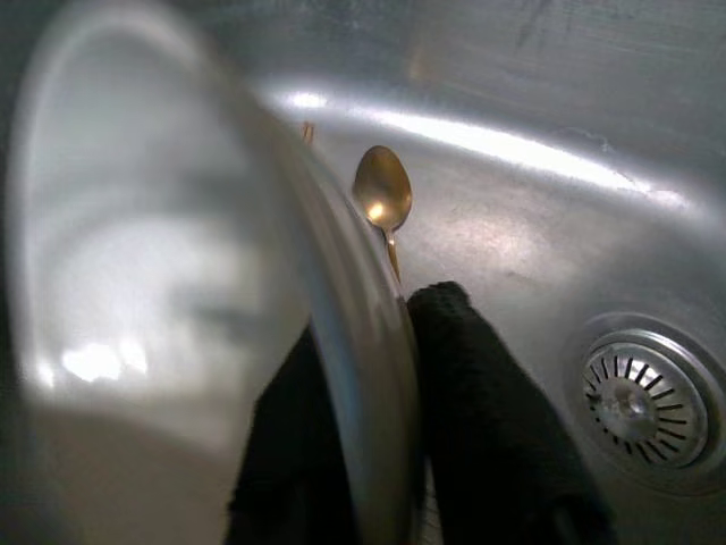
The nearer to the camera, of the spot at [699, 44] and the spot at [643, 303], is the spot at [699, 44].
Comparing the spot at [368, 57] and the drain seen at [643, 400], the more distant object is the spot at [368, 57].
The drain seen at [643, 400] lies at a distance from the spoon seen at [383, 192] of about 21 centimeters.
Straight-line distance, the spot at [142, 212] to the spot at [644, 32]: 28 centimeters.
